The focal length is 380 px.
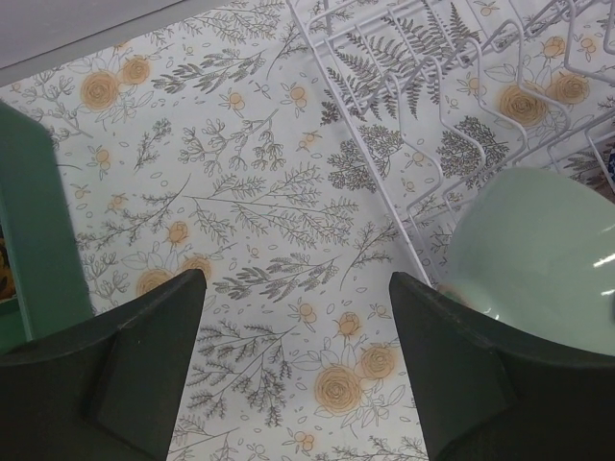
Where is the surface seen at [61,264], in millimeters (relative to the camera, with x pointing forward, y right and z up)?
(321, -205, -26)

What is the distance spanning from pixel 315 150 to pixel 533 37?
21.2cm

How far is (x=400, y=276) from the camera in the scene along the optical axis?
0.467 ft

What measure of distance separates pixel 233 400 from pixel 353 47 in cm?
33.2

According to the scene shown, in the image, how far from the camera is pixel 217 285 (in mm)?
336

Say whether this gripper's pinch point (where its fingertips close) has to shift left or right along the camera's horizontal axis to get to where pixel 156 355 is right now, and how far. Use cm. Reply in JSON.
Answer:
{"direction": "left", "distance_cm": 3.8}

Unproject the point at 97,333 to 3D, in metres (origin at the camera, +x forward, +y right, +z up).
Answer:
(0.083, -0.045, -0.022)

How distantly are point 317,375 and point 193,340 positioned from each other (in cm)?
20.6

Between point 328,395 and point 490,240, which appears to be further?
point 328,395

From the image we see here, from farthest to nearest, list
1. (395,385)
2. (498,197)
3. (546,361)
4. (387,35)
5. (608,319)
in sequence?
(387,35), (395,385), (498,197), (608,319), (546,361)

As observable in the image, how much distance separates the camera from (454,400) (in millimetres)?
90

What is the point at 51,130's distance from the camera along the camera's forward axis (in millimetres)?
366

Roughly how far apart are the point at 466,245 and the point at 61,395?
18.0cm

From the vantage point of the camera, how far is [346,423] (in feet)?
1.03

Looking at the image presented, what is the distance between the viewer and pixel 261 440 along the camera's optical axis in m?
0.32

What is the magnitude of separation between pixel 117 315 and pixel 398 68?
32.0 centimetres

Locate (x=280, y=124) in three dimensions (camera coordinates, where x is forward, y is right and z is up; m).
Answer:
(0.341, -0.018, 0.099)

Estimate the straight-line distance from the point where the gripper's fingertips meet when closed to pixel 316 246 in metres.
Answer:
0.18

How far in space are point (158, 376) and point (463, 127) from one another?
31.3 cm

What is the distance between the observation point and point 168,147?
0.35 m

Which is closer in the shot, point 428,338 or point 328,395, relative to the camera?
point 428,338

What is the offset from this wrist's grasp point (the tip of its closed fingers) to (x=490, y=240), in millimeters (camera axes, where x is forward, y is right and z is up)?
(30, 92, 15)

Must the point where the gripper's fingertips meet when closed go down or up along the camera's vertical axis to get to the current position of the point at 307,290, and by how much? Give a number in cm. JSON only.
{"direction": "down", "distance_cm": 3.1}

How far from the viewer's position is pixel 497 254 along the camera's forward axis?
0.17m

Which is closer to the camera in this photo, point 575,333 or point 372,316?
point 575,333

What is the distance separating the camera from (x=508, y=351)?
0.07 metres

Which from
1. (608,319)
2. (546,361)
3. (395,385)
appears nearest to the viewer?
(546,361)
